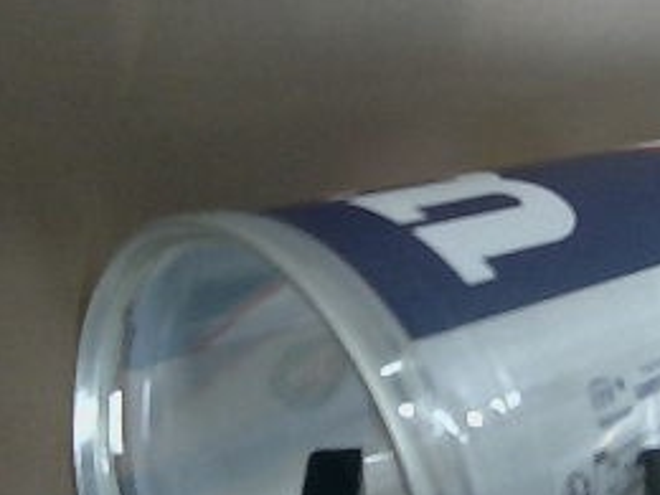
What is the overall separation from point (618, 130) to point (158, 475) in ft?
0.397

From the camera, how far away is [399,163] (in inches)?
8.03

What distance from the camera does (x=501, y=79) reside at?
0.213m

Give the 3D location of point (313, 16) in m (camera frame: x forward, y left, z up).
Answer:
(0.178, 0.002, 0.035)

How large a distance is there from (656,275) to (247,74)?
6.5 cm

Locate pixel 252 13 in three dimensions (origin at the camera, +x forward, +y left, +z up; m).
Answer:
(0.171, 0.011, 0.034)

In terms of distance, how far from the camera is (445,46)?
200mm

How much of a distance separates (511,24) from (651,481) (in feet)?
0.309

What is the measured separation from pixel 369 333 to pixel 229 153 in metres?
0.056

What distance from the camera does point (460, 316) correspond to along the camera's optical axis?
0.139 meters

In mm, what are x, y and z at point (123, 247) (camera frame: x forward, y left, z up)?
(168, 29, 0)

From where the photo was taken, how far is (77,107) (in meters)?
0.158

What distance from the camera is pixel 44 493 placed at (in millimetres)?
181

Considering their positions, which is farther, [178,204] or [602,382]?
[178,204]

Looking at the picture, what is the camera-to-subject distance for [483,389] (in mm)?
134

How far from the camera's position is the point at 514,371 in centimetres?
13.8

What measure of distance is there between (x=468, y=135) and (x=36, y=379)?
0.087 meters

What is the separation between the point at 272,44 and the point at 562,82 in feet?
0.239

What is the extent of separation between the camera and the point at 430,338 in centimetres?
13.4
